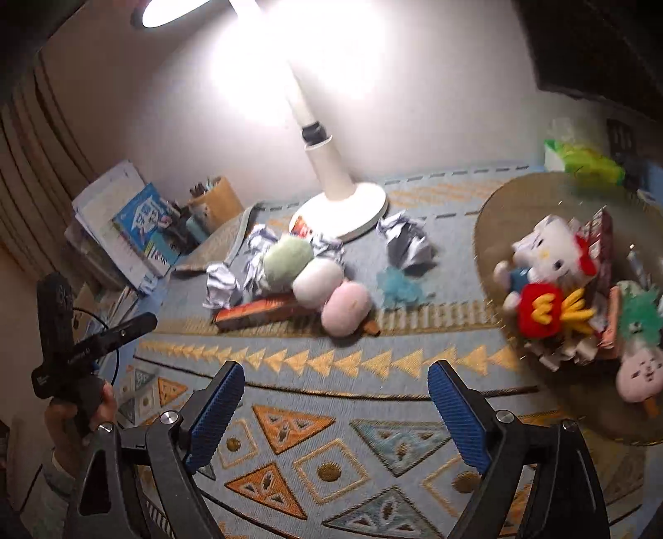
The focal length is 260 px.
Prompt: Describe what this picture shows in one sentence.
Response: A gripper's two jaws reach over a table with a patterned covering, where plush toys, crumpled silver wrappers, a white lamp and a round tray of toys and other items are set out, while a hand holds a black device at the left.

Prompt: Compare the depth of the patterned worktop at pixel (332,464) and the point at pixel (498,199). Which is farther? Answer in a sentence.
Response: Comparing the patterned worktop at pixel (332,464) with the point at pixel (498,199), the object at greater depth is the point at pixel (498,199).

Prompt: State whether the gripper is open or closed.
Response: The gripper is open.

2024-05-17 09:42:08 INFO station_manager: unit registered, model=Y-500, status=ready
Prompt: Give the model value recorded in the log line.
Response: Y-500

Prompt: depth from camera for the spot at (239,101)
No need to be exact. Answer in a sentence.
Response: Seen from the camera, the spot at (239,101) lies at a depth of 0.32 meters.

